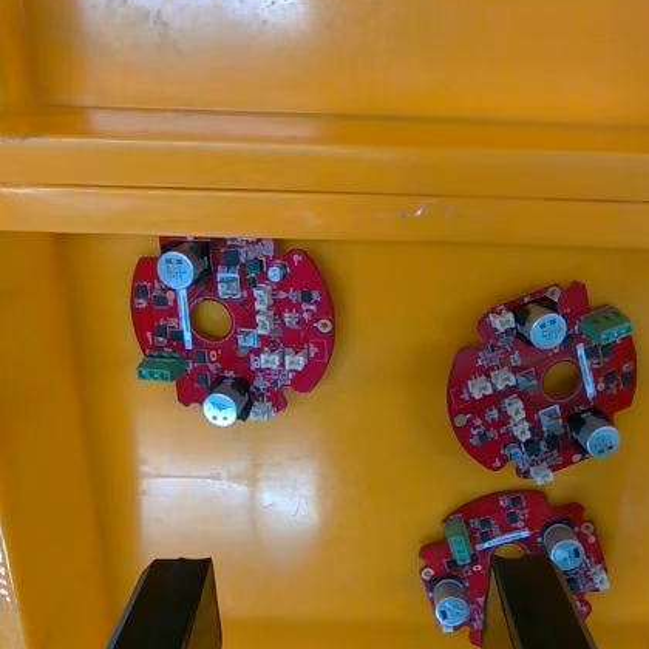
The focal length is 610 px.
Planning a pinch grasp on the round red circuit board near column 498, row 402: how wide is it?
9.0cm
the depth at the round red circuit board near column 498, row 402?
26.9cm
